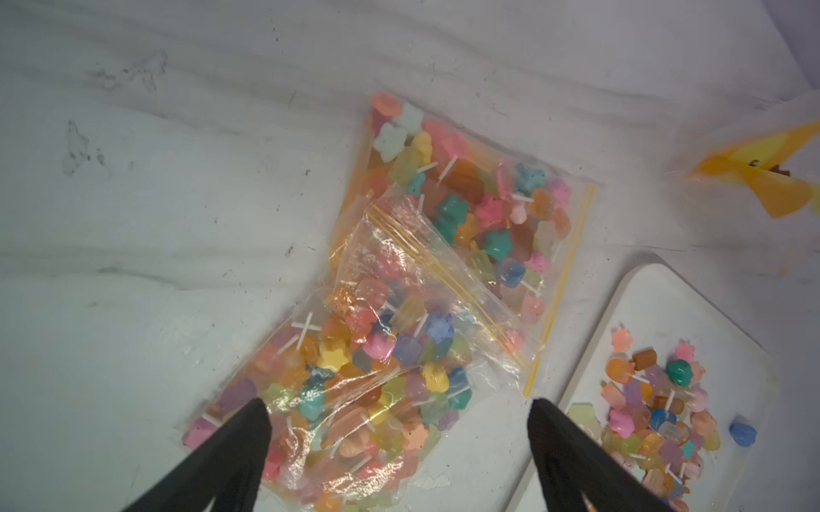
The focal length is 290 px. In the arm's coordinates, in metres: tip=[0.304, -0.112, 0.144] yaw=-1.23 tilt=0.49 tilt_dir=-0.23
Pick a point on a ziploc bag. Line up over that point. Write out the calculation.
Ziploc bag: pixel (394, 347)
Going straight down, the gripper lands at: (361, 320)
Offset right in the image ≈ 0.023 m
Offset up in the image ≈ -0.021 m
Image right, in the arm's axes = (cos(yaw), sin(yaw)) = (cos(-1.23), sin(-1.23)) = (0.334, -0.942)
Image up, in the arm's axes = (-sin(yaw), cos(yaw)) = (0.942, 0.334)
Move = offset right × image right + offset up × image up = 0.023 × (0.334, -0.942) + (-0.021) × (0.942, 0.334) = (-0.012, -0.029) m
Target = tip + move = (0.304, -0.112) + (-0.012, -0.029) = (0.292, -0.141) m
Distance to move = √((-0.012)² + (-0.029)²) = 0.031 m
Lined up to begin with (within 0.02 m)? 0.031 ≥ 0.02, so no
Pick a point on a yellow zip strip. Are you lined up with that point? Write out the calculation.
Yellow zip strip: pixel (590, 189)
Going straight down, the gripper lands at: (361, 320)
Offset right in the image ≈ 0.202 m
Offset up in the image ≈ 0.091 m
Image right, in the arm's axes = (cos(yaw), sin(yaw)) = (cos(-1.23), sin(-1.23)) = (0.334, -0.942)
Image up, in the arm's axes = (-sin(yaw), cos(yaw)) = (0.942, 0.334)
Move = offset right × image right + offset up × image up = 0.202 × (0.334, -0.942) + 0.091 × (0.942, 0.334) = (0.153, -0.160) m
Target = tip + move = (0.304, -0.112) + (0.153, -0.160) = (0.457, -0.272) m
Distance to move = √(0.153² + (-0.160)²) = 0.221 m
Lined up (within 0.02 m)? 0.221 ≥ 0.02, so no
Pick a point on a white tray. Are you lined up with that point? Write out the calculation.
White tray: pixel (656, 304)
Going straight down, the gripper lands at: (361, 320)
Offset right in the image ≈ 0.286 m
Offset up in the image ≈ -0.010 m (measured in the arm's xy plane; from this camera angle, the point appears above the landing spot)
Image right, in the arm's axes = (cos(yaw), sin(yaw)) = (cos(-1.23), sin(-1.23)) = (0.334, -0.942)
Image up, in the arm's axes = (-sin(yaw), cos(yaw)) = (0.942, 0.334)
Move = offset right × image right + offset up × image up = 0.286 × (0.334, -0.942) + (-0.010) × (0.942, 0.334) = (0.086, -0.273) m
Target = tip + move = (0.304, -0.112) + (0.086, -0.273) = (0.390, -0.385) m
Distance to move = √(0.086² + (-0.273)²) = 0.286 m
Lined up (within 0.02 m)? 0.286 ≥ 0.02, so no
